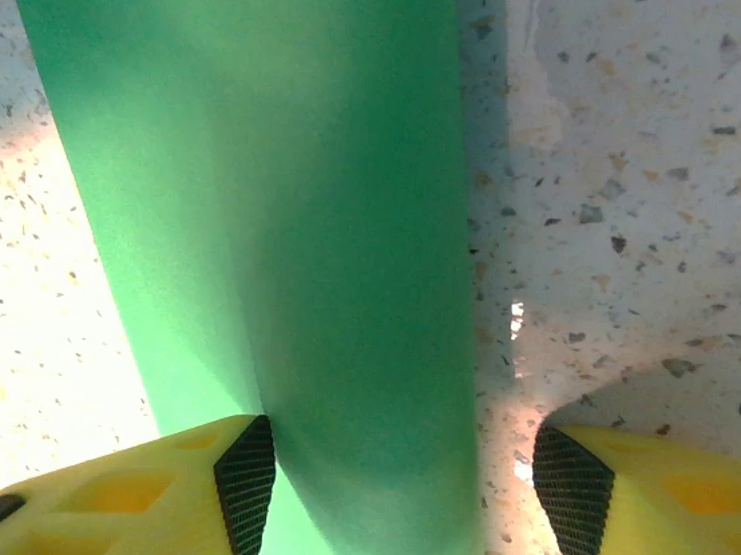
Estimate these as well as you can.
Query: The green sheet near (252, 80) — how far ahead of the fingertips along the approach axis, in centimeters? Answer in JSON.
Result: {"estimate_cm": 1.0}
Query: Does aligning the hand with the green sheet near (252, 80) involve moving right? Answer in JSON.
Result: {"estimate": false}
